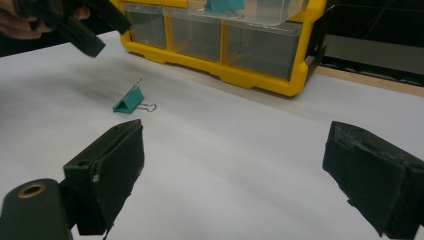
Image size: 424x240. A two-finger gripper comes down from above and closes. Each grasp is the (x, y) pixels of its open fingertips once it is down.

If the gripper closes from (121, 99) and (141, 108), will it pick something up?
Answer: Yes

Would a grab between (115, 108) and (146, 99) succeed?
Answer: No

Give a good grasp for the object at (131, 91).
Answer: [[118, 119], [143, 89]]

